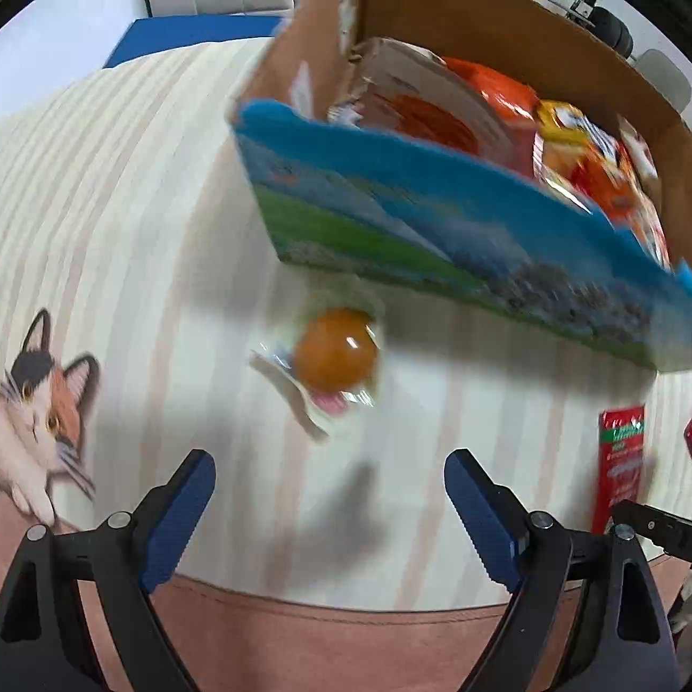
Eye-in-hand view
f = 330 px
### Which 3D move takes the cardboard box at pixel (380, 205) to the orange ball-shaped snack at pixel (336, 354), stated as camera left/right, up/down and forward/back distances? Report lengths in cm. Count left and down and forward as positive.
[+1.5, +5.2, +4.7]

### In terms of width, is the orange ball-shaped snack smaller than 9 cm? True or false?
true

